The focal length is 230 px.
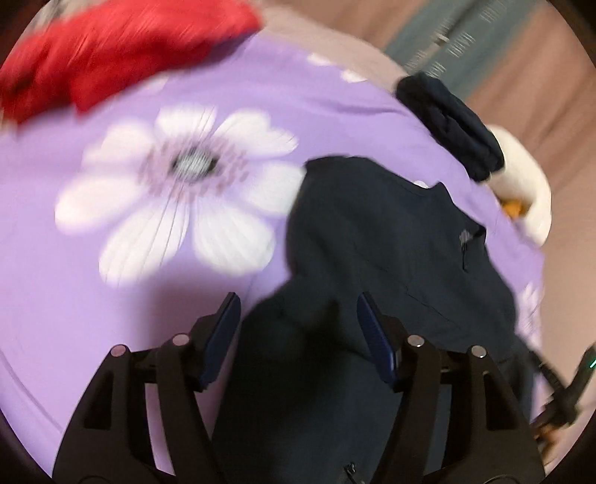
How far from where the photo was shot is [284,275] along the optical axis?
18.0 cm

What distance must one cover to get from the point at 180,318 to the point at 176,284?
0.081ft

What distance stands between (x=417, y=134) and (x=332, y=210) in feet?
1.139

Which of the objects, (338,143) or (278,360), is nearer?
(278,360)

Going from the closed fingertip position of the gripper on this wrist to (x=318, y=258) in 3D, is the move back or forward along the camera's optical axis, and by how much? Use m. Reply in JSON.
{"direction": "forward", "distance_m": 0.043}

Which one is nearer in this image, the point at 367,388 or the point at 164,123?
the point at 367,388

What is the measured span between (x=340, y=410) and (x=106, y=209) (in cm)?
23.7

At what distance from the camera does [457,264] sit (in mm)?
280

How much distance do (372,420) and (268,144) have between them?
297 millimetres

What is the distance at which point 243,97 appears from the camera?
0.282m

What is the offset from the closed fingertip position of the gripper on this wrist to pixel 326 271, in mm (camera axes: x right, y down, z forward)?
(22, -9, 39)

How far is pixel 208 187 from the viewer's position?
0.639 ft

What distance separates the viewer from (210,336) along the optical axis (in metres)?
0.077

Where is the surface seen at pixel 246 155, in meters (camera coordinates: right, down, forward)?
(-0.056, -0.089, 0.234)

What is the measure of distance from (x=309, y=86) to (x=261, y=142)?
193mm

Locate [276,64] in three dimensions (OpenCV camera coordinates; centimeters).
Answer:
(-4.2, -33.2, 34.7)

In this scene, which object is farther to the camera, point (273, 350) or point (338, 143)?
point (338, 143)

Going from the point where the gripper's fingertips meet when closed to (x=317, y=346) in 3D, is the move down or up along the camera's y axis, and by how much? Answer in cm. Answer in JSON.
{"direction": "down", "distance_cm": 4.0}

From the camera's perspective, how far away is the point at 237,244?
17.9cm

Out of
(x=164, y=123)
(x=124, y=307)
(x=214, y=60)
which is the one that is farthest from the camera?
(x=214, y=60)

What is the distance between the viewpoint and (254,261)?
17.7cm

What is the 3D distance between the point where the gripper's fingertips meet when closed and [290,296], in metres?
0.028

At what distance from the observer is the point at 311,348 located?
144 millimetres

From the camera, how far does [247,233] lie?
18.7cm

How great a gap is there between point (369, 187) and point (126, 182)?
23.7 cm

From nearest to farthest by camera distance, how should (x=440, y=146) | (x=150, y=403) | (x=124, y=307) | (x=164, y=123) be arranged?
(x=150, y=403)
(x=124, y=307)
(x=164, y=123)
(x=440, y=146)

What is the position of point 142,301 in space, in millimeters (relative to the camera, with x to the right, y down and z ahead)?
(-106, 44, 125)
